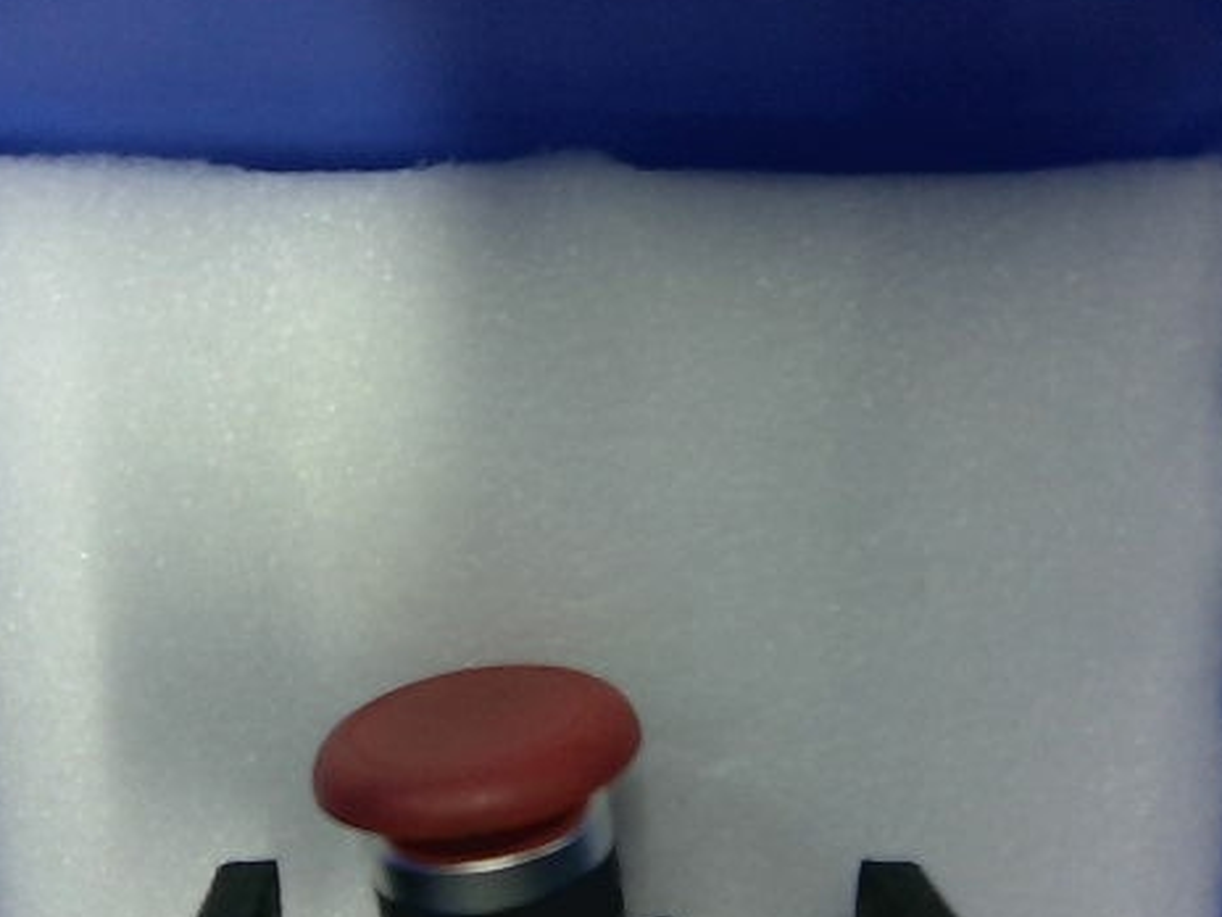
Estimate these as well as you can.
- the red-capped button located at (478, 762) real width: 3.7 cm
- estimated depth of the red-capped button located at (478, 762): 13.2 cm
